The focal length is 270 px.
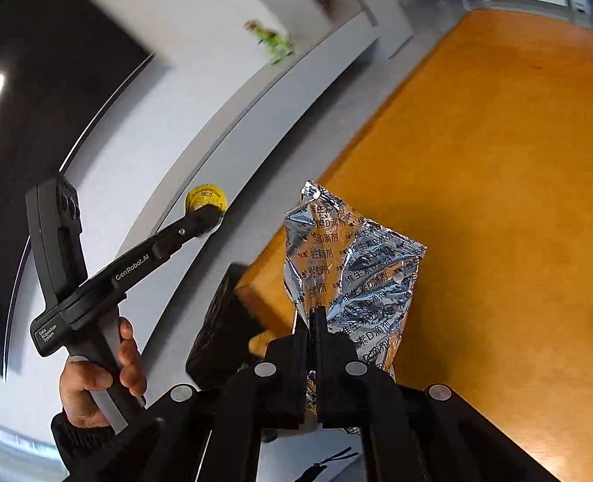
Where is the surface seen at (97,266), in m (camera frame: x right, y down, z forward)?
(-0.883, 0.105, 0.947)

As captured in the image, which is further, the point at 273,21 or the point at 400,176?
the point at 273,21

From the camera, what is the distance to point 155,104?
878mm

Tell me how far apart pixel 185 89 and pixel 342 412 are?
119.9 cm

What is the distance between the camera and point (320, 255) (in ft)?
0.421

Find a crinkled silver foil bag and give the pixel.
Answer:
(355, 270)

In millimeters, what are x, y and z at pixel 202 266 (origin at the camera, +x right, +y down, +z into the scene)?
(-435, 114, 1185)

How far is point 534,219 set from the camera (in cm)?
14.6

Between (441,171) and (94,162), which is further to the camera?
(94,162)

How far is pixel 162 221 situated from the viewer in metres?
0.837

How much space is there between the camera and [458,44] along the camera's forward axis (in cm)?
29.5

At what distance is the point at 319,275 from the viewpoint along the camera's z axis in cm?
12.6

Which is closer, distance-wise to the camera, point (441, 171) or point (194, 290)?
point (441, 171)

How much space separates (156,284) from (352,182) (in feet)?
2.948

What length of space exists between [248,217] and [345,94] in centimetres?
80.5

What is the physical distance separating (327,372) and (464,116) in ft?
0.954

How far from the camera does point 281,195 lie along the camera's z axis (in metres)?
1.096

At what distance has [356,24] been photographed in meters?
0.986
